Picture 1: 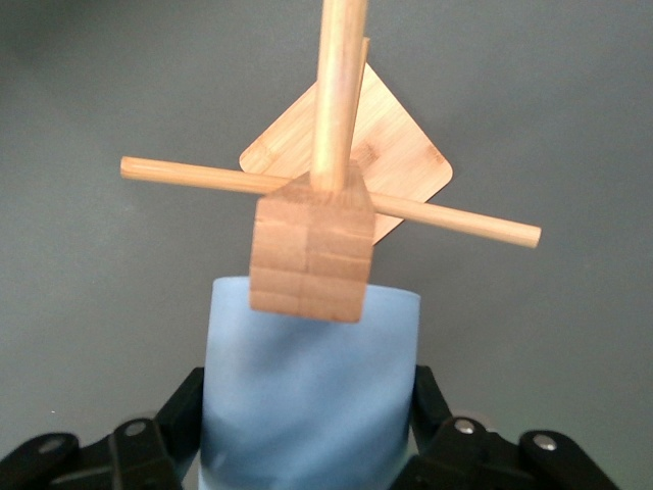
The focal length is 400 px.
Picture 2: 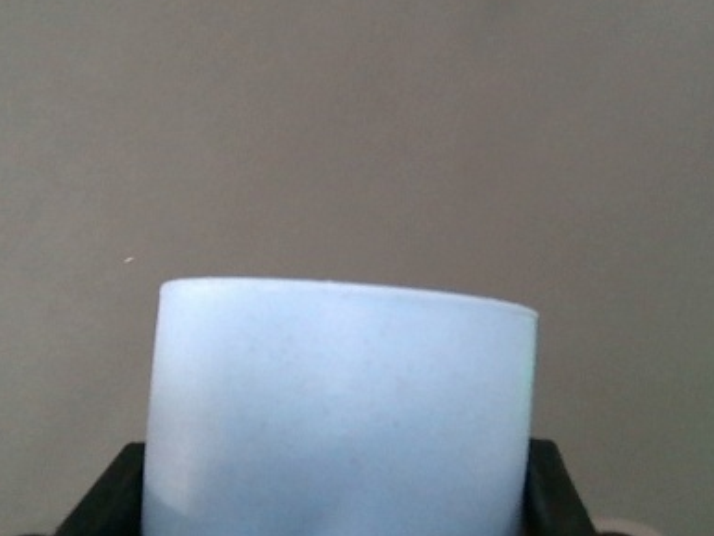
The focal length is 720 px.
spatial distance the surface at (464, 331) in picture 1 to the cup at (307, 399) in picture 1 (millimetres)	378
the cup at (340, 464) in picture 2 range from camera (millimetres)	112
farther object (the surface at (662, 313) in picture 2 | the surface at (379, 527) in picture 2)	surface at (662, 313) in picture 2
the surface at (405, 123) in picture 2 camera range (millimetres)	522
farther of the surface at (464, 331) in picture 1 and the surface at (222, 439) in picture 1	surface at (464, 331) in picture 1
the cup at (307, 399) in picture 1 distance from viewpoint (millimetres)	111
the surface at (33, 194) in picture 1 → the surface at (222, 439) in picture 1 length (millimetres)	451
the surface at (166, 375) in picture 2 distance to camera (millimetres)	128
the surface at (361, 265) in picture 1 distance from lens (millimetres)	83
